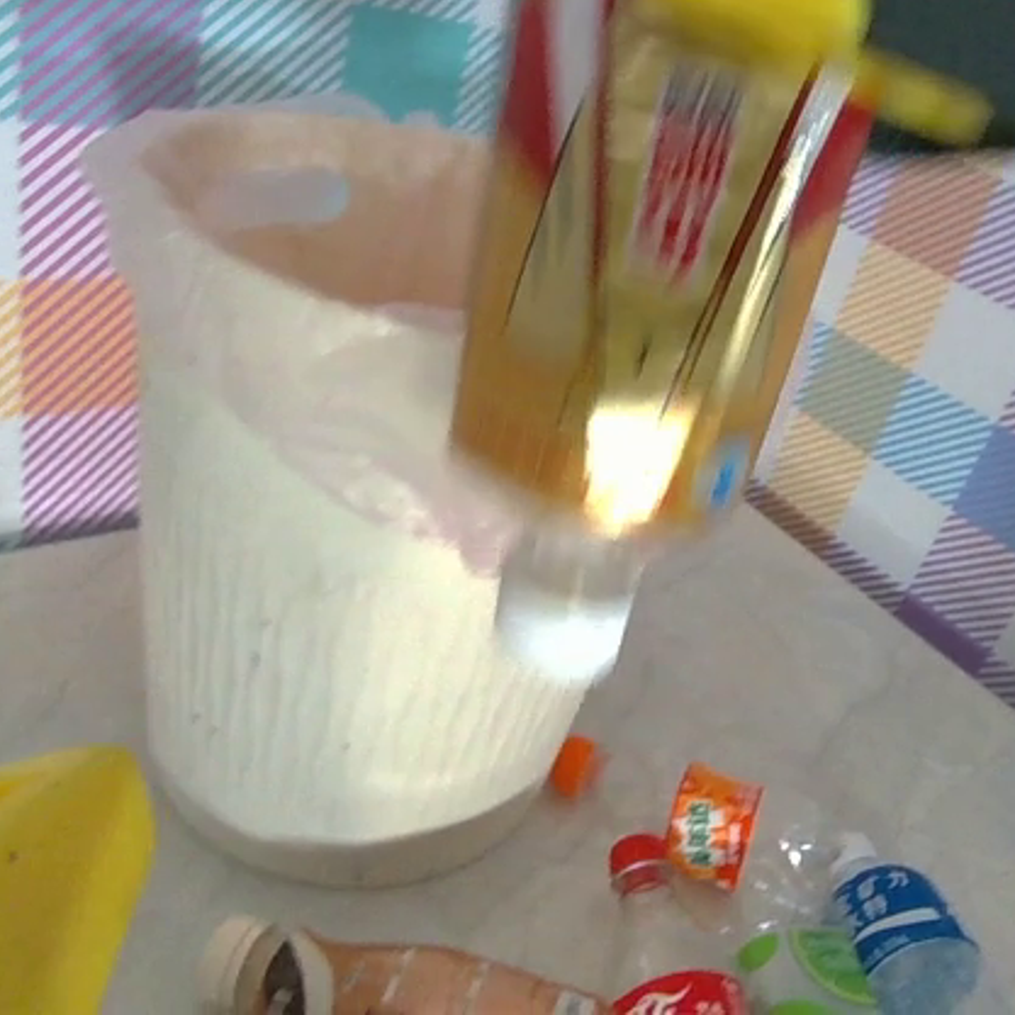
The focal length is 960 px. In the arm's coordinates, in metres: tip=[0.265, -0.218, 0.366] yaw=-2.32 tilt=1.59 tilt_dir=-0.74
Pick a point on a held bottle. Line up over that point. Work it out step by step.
Held bottle: at (629, 286)
Where the gripper would land: below the image
Error right in the image ≈ -0.006 m
Error up in the image ≈ 0.093 m
Image right, in the arm's axes = (cos(yaw), sin(yaw)) = (cos(-2.32), sin(-2.32)) = (-0.681, -0.732)
Image up, in the arm's axes = (-sin(yaw), cos(yaw)) = (0.732, -0.681)
Move = error right × image right + error up × image up = -0.006 × (-0.681, -0.732) + 0.093 × (0.732, -0.681) = (0.072, -0.059) m
Goal = tip + move = (0.265, -0.218) + (0.072, -0.059) = (0.337, -0.277) m
Length of the move = √(0.072² + (-0.059)²) = 0.093 m
Lined up already (within 0.02 m)? 0.093 ≥ 0.02, so no
